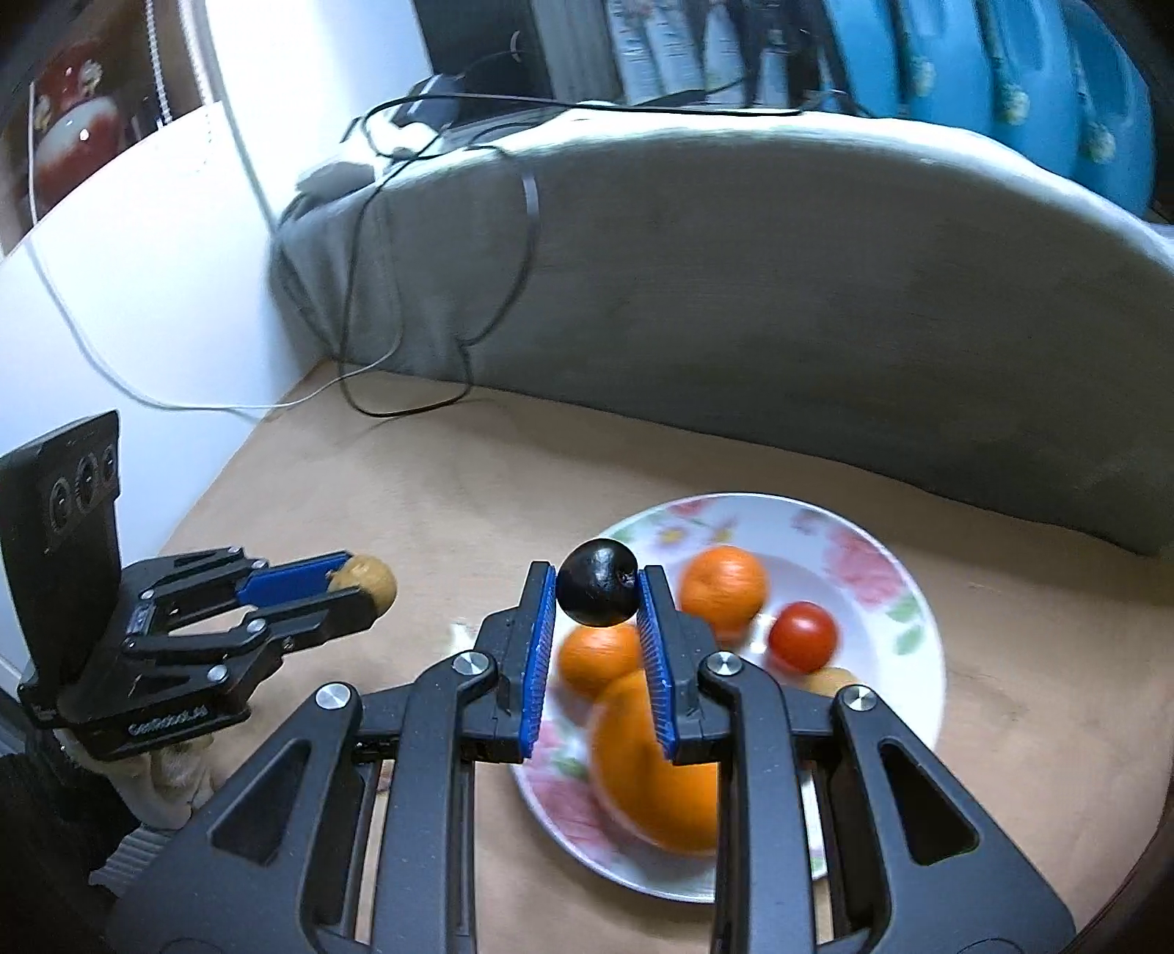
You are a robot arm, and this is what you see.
width of the small black round fruit at <598, 583> less than 1 centimetre?
(A) Yes
(B) No
-> (B)
Which horizontal direction in the frame leads the red cherry tomato at <802, 636> to the small black round fruit at <598, 583>?
(A) right
(B) left
-> (B)
